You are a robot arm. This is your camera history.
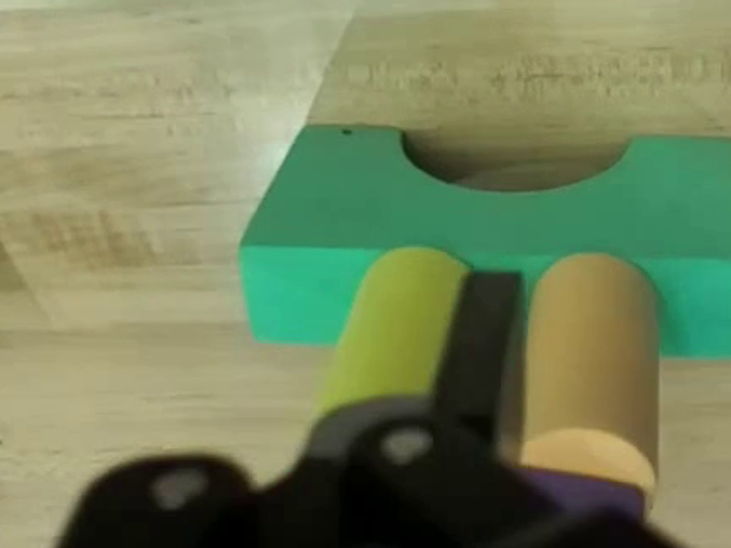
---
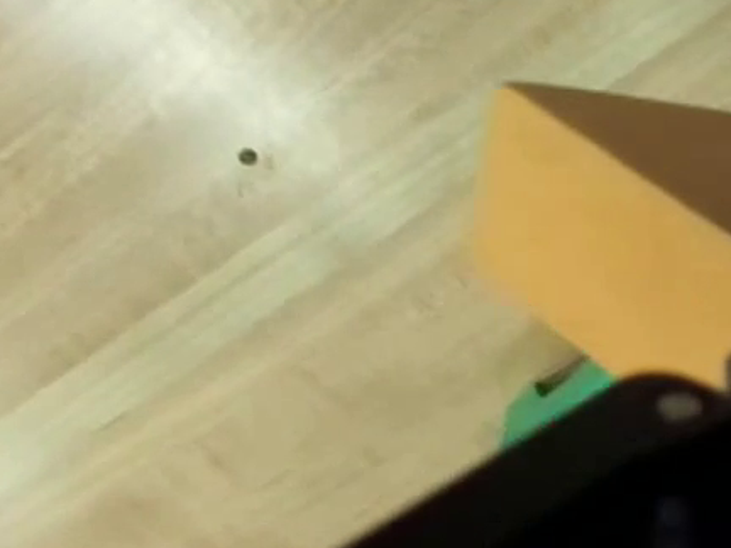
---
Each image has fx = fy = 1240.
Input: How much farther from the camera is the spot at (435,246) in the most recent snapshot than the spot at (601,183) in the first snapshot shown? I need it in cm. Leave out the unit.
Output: 6.4
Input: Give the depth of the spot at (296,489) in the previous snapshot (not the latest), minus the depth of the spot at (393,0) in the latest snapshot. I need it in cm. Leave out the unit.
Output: -28.7
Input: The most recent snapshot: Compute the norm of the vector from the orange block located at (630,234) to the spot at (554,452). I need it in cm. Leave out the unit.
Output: 9.0
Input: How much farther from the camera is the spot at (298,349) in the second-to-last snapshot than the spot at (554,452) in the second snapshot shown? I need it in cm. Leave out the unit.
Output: 38.9
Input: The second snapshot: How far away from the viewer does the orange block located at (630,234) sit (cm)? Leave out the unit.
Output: 19.5
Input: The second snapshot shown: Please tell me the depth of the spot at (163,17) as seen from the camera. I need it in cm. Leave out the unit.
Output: 42.7
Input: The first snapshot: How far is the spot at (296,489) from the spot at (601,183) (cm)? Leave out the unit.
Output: 28.7
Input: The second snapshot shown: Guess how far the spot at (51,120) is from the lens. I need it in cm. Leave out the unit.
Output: 45.8
